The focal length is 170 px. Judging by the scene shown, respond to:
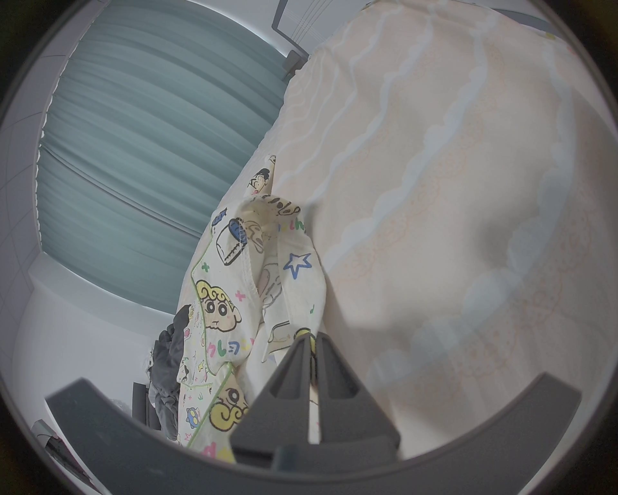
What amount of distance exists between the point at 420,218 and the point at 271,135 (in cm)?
79.1

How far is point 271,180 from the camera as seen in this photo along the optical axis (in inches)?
9.38

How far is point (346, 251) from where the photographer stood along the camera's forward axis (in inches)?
4.27

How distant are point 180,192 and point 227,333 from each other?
5.324ft

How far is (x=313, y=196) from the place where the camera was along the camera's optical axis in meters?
0.167

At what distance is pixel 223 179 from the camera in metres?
1.289

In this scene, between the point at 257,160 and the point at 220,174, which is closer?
the point at 257,160

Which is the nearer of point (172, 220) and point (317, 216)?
point (317, 216)

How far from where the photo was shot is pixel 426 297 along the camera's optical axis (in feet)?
0.206

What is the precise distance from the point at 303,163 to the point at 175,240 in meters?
1.854

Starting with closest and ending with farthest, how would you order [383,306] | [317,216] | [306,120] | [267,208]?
[383,306], [267,208], [317,216], [306,120]

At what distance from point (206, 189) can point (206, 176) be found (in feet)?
0.402

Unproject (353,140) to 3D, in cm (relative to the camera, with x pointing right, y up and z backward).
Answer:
(4.5, 10.8, -14.8)

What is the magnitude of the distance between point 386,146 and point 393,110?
0.043 meters

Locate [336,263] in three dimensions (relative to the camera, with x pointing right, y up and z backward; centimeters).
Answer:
(1.9, -1.0, -11.1)

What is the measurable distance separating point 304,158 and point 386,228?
0.179 m

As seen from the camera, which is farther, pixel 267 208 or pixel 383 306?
pixel 267 208

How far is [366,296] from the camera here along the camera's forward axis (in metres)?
0.088

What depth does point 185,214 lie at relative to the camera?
1337mm

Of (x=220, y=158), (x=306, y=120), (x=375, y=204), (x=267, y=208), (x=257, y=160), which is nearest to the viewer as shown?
(x=375, y=204)

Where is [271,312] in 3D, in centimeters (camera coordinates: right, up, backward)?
(-2.4, -4.2, -10.4)

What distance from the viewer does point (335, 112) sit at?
0.192 m

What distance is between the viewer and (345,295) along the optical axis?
0.325 ft
